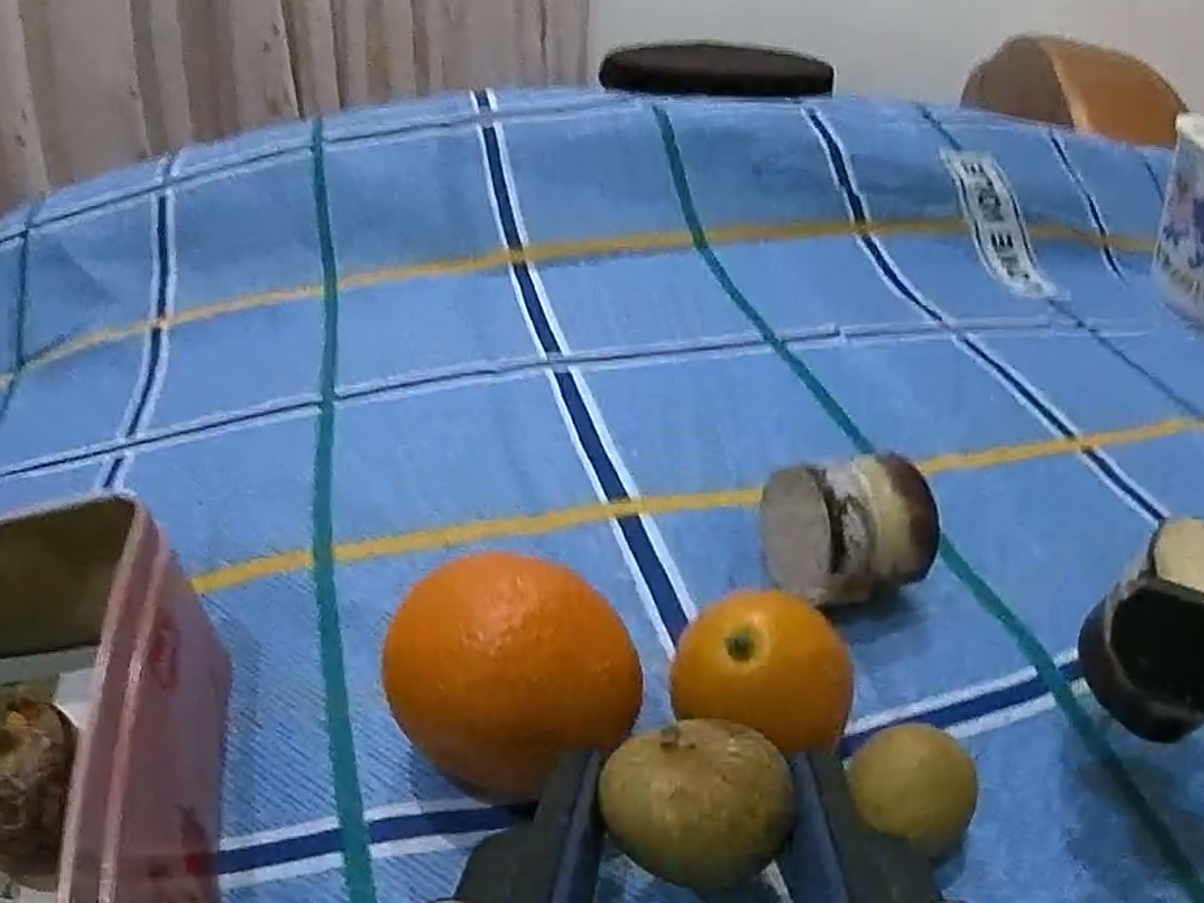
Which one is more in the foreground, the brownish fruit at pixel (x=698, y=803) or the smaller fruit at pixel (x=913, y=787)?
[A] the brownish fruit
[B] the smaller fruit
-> A
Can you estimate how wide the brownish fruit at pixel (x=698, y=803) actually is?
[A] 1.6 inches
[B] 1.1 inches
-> B
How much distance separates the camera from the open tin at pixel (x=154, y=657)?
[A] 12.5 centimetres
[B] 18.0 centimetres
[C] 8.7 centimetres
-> A
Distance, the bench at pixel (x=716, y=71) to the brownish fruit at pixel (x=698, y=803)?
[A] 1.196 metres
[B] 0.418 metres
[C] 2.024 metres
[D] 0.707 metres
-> C
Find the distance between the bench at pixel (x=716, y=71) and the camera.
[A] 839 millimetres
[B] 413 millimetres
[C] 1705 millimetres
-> C
